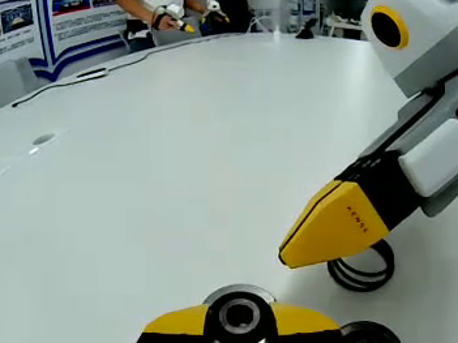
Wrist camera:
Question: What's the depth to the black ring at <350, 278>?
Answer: 15.1cm.

